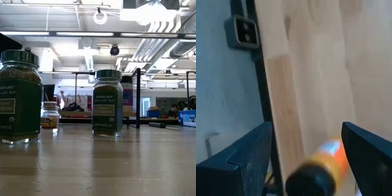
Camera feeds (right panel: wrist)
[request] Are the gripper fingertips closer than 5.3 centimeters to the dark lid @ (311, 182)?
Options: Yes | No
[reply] No
